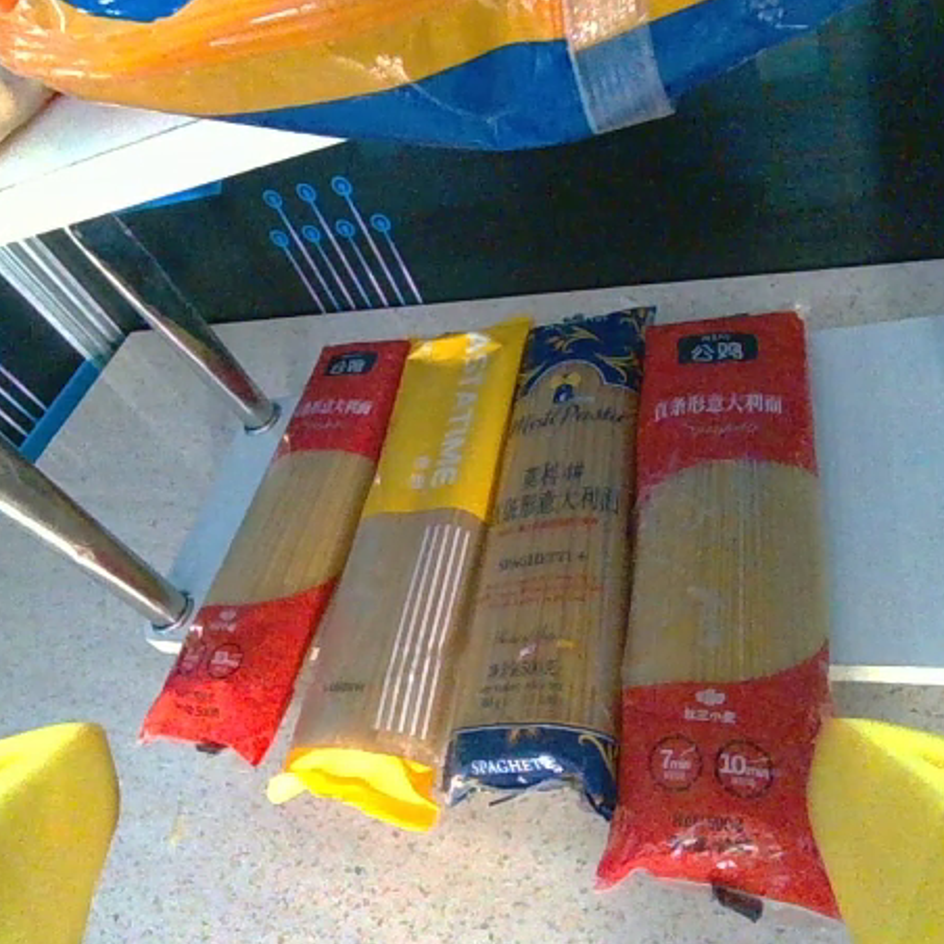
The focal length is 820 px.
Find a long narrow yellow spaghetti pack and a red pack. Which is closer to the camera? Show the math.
Long narrow yellow spaghetti pack: pixel (372, 727), depth ≈ 37.0 cm
Red pack: pixel (725, 696), depth ≈ 31.4 cm
Compare the depths: 31.4 < 37.0
Answer: red pack
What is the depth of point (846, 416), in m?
0.40
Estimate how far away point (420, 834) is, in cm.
42.6
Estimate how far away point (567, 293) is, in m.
0.66
